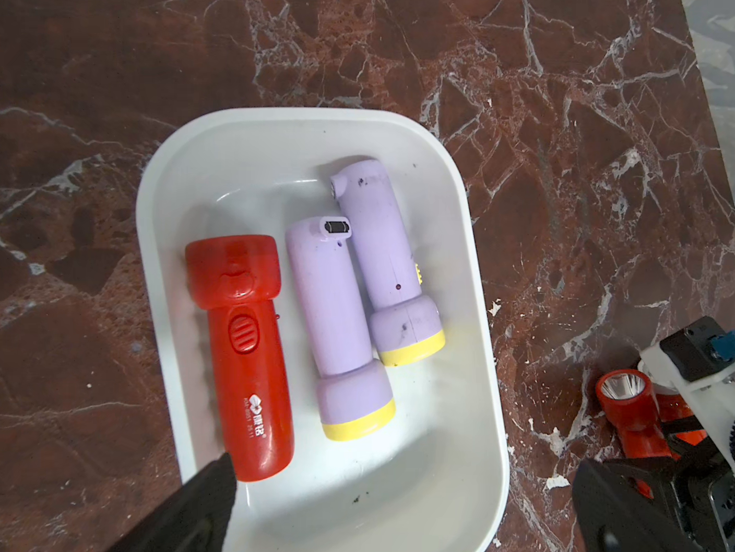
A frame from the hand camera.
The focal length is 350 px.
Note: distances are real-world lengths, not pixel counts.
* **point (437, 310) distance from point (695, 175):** 16.2 inches
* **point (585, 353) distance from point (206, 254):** 12.8 inches
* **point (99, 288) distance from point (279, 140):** 4.9 inches
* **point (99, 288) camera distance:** 8.2 inches
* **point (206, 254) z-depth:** 7.2 inches
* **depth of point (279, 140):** 7.6 inches
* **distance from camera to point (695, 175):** 15.2 inches
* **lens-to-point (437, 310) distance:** 8.8 inches
